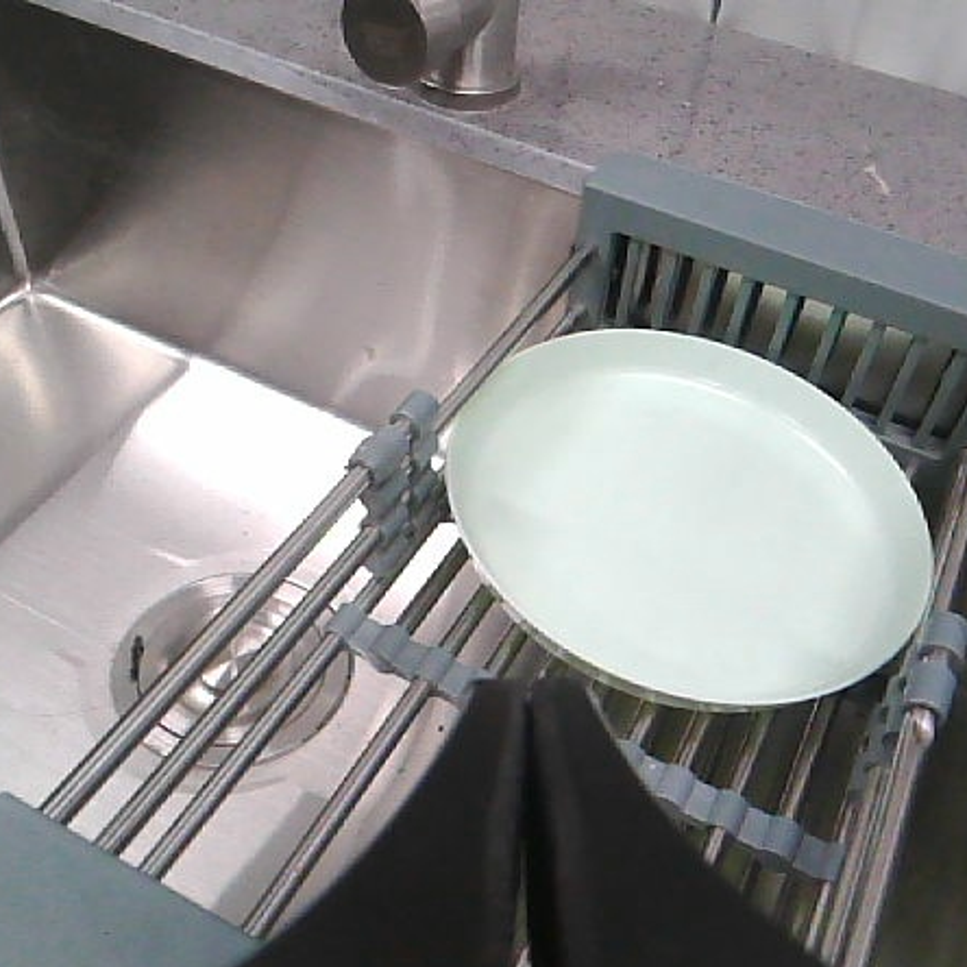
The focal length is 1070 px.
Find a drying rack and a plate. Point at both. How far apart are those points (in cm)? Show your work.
Drying rack: pixel (922, 338), depth ≈ 41.4 cm
Plate: pixel (691, 523), depth ≈ 38.5 cm
Offset in the image plane ≈ 11.6 cm
Depth offset = 41.4 − 38.5 = 2.9 cm
Distance = √(offset in the image plane² + depth offset²) = √(11.6² + 2.9²) = 12.0 cm
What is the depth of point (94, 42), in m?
0.528
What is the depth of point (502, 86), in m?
0.489
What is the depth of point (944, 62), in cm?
55.7
